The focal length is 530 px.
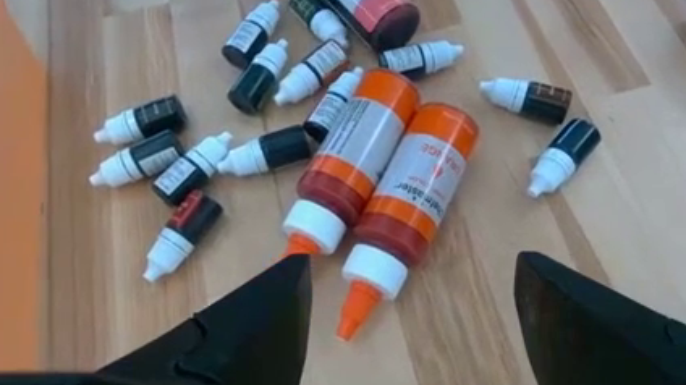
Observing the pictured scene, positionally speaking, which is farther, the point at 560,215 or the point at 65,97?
the point at 65,97

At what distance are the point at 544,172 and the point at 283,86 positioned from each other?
144mm

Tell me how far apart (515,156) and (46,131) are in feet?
0.87

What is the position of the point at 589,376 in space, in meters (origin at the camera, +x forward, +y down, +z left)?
(0.075, 0.027, -0.036)

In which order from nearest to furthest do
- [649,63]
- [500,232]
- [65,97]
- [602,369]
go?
1. [602,369]
2. [500,232]
3. [649,63]
4. [65,97]

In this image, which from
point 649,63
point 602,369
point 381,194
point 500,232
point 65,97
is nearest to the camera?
point 602,369

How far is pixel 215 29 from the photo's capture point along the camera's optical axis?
0.33 metres

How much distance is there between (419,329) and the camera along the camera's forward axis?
244 mm

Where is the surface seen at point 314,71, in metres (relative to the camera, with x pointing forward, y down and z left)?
(0.293, -0.067, 0.016)

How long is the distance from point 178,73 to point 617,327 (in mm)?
300

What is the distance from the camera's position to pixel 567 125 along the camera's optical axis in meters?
0.27

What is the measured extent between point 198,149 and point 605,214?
0.21m

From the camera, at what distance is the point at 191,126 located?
302 mm

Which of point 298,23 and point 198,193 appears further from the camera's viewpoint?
point 298,23

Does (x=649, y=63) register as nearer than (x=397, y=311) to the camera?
No

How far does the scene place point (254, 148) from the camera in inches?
10.77

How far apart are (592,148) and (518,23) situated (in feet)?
0.33

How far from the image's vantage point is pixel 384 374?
0.775 feet

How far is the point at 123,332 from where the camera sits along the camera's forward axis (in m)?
0.25

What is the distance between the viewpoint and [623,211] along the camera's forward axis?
260 mm

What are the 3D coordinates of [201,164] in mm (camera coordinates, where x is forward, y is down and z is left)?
(273, -14, 72)

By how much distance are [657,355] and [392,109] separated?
0.677 feet

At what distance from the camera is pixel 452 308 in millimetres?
246
